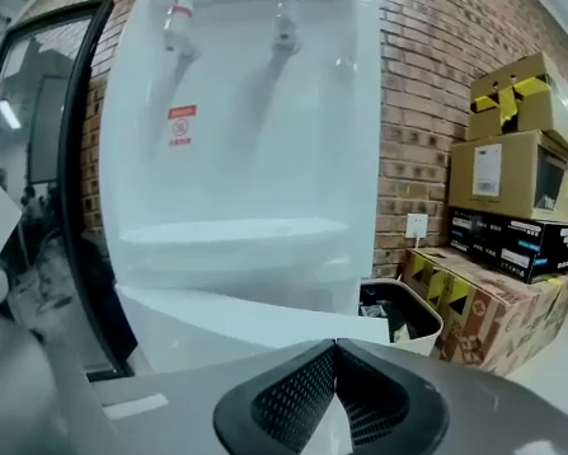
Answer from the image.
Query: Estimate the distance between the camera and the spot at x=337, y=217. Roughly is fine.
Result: 7 inches
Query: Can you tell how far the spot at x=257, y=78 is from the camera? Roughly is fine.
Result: 7 inches
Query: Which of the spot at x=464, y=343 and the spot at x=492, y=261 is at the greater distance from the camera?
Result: the spot at x=492, y=261
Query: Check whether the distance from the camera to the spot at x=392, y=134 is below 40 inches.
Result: yes
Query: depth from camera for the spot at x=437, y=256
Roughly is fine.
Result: 18 inches
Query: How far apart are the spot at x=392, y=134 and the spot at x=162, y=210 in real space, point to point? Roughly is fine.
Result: 25 inches
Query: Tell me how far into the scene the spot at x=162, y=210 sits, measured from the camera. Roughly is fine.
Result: 8 inches
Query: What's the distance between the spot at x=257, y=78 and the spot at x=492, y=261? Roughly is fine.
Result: 27 inches
